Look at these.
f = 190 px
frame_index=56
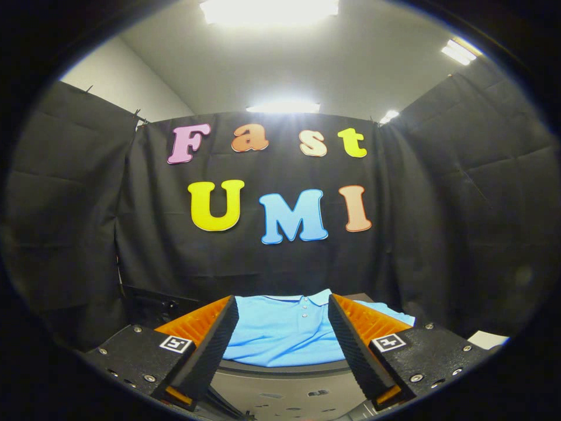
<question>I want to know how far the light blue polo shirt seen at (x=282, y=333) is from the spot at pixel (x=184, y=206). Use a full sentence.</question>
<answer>The segment joining the light blue polo shirt seen at (x=282, y=333) and the spot at pixel (x=184, y=206) has a length of 37.0 inches.</answer>
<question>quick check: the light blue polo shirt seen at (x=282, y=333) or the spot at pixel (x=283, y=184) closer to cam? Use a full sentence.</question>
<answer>Of the two, the light blue polo shirt seen at (x=282, y=333) and the spot at pixel (x=283, y=184), the one nearest the camera is the light blue polo shirt seen at (x=282, y=333).</answer>
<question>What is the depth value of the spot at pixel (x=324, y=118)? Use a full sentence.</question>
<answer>From the viewpoint of this photo, the spot at pixel (x=324, y=118) is 45.8 inches away.</answer>
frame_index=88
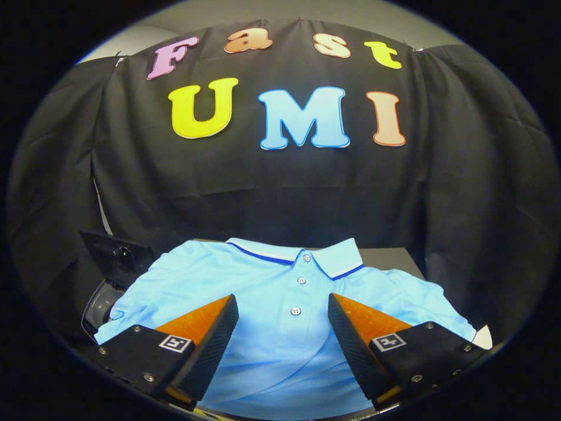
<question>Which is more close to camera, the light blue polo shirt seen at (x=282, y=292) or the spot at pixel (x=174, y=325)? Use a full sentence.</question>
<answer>Comparing the light blue polo shirt seen at (x=282, y=292) with the spot at pixel (x=174, y=325), the nearer to the camera is the spot at pixel (x=174, y=325).</answer>
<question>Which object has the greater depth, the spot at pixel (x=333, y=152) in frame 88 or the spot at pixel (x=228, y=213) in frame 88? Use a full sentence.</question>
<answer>Ranking the spot at pixel (x=333, y=152) in frame 88 and the spot at pixel (x=228, y=213) in frame 88 by depth, the farther comes out as the spot at pixel (x=228, y=213) in frame 88.</answer>
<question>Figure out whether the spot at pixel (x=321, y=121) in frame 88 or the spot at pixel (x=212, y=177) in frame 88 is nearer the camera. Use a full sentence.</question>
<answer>Weighing the spot at pixel (x=212, y=177) in frame 88 against the spot at pixel (x=321, y=121) in frame 88 for camera distance, the nearer is the spot at pixel (x=321, y=121) in frame 88.</answer>
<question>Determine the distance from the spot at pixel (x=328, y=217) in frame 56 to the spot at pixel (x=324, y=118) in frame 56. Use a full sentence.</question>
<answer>The actual distance between the spot at pixel (x=328, y=217) in frame 56 and the spot at pixel (x=324, y=118) in frame 56 is close to 31.4 inches.</answer>
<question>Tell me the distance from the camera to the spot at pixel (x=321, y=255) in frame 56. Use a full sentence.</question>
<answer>The depth of the spot at pixel (x=321, y=255) in frame 56 is 37.5 inches.</answer>
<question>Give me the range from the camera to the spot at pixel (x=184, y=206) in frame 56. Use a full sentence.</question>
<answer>The spot at pixel (x=184, y=206) in frame 56 sits 38.6 inches from the camera.</answer>
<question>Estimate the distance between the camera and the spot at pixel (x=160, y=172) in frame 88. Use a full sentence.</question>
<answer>The camera sees the spot at pixel (x=160, y=172) in frame 88 at a depth of 28.5 inches.</answer>
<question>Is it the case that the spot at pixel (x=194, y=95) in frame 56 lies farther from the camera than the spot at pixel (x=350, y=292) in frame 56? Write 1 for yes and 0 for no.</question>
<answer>1</answer>
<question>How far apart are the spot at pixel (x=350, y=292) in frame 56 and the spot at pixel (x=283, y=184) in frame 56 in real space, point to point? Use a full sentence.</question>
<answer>Measured point to point, the spot at pixel (x=350, y=292) in frame 56 and the spot at pixel (x=283, y=184) in frame 56 are 30.8 inches apart.</answer>
